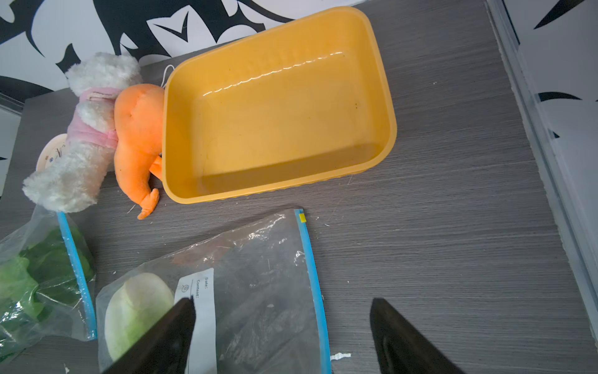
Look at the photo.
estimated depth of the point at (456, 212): 28.4 centimetres.
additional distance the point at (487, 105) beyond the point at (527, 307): 5.7 centimetres.
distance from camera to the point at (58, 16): 39.8 centimetres.
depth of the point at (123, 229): 41.5 centimetres.
